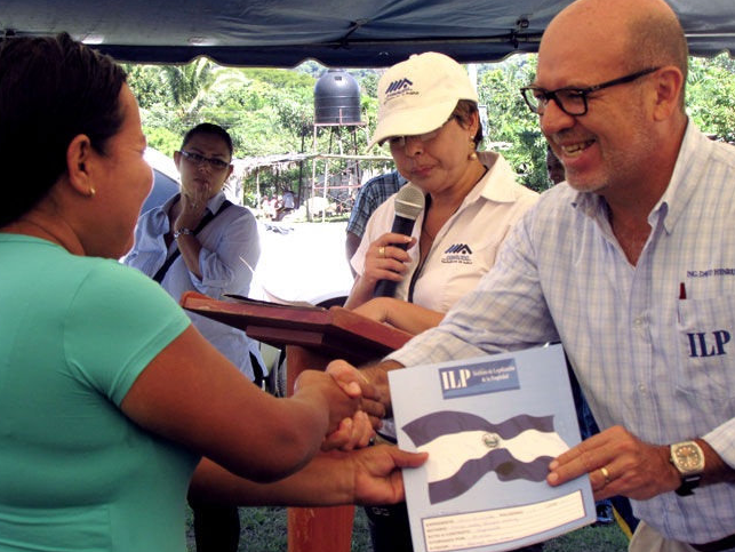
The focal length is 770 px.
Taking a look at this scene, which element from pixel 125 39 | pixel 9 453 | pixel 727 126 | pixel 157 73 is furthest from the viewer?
pixel 157 73

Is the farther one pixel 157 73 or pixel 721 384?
pixel 157 73

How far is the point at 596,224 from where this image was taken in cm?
229

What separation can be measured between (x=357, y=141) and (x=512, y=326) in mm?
44183

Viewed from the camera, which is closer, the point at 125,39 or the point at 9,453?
the point at 9,453

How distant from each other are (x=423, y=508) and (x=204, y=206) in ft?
11.6

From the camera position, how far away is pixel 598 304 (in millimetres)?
2244

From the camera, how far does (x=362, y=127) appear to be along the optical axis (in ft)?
140

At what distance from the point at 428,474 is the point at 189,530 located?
4.21 meters

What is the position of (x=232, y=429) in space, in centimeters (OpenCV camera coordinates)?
(-27, 30, 152)

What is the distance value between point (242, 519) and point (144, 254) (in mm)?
2134

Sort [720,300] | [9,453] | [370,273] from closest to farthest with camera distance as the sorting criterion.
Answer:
[9,453] < [720,300] < [370,273]

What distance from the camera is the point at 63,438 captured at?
1440mm

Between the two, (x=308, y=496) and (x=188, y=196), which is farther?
(x=188, y=196)

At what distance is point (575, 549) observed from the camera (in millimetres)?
5023

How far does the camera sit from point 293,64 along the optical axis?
7.53 meters

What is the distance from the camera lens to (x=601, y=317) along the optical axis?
2224mm

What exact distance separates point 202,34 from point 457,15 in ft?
7.34

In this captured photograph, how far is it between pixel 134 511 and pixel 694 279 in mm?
1504

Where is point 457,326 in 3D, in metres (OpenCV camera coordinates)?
(0.31, 0.17, 2.61)

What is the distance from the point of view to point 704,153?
2.13 m

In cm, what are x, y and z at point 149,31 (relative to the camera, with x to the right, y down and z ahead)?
(-187, -210, 659)

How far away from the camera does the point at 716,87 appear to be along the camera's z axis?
25447 mm
